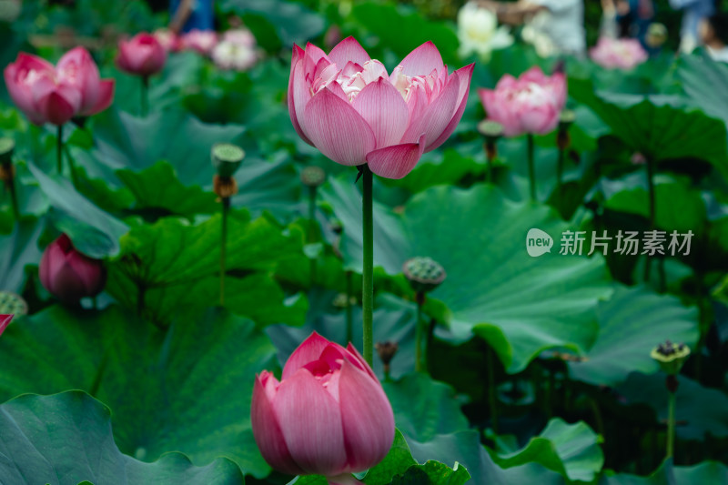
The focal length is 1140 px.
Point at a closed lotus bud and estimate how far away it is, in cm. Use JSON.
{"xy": [321, 414], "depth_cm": 97.9}
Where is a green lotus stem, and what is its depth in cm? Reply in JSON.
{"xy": [367, 264], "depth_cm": 111.8}
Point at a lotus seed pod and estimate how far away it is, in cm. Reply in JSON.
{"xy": [423, 274], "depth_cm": 146.5}
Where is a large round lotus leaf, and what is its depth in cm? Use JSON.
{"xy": [486, 267], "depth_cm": 178.9}
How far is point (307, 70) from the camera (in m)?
1.112
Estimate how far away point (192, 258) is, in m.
1.548
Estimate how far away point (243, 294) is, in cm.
165.7
